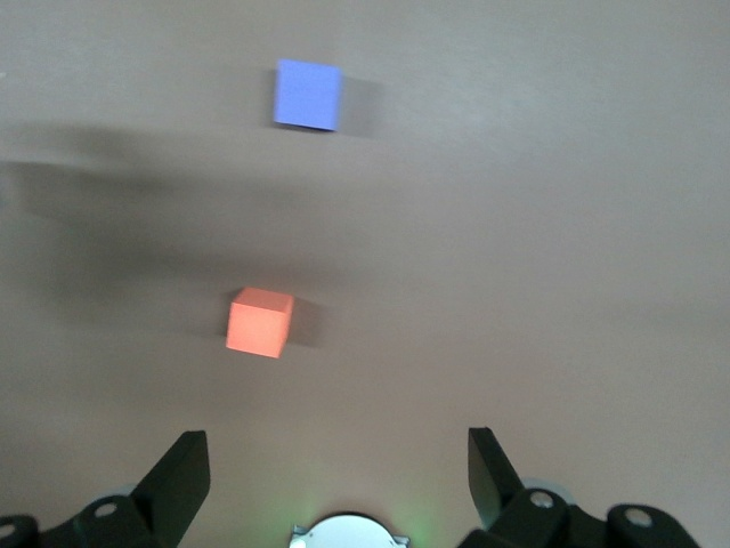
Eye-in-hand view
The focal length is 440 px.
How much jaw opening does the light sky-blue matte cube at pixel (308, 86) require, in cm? about 6.3 centimeters
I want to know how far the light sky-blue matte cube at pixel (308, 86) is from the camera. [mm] about 440 millimeters
